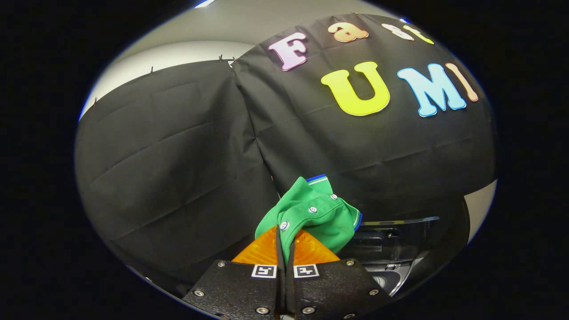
Please estimate how far the point at (x=278, y=174) lies from the booth wall at (x=178, y=155).
A. 21.4 inches
B. 12.7 inches
A

What distance separates the point at (x=391, y=230) from the camera?
A. 14.8 inches
B. 8.7 inches
B

How far off is the booth wall at (x=178, y=155) from whoever took this picture?
A. 13.2 inches
B. 32.5 inches
C. 8.4 inches
D. 20.7 inches
D

Tell me which of the point at (x=220, y=98) and the point at (x=392, y=149) sits nearer to the lens.
A. the point at (x=220, y=98)
B. the point at (x=392, y=149)
B

Distance of the point at (x=254, y=62) from the lens?
A. 29.0 inches
B. 44.2 inches
C. 67.5 inches
D. 103.0 inches
A

I need the actual distance from the point at (x=267, y=246) to the point at (x=220, y=98), not the on-screen one.
A. 8.5 inches
B. 4.2 inches
C. 35.9 inches
D. 17.5 inches
C

Estimate how far from the lens the point at (x=278, y=174) is.
A. 32.0 inches
B. 68.2 inches
A

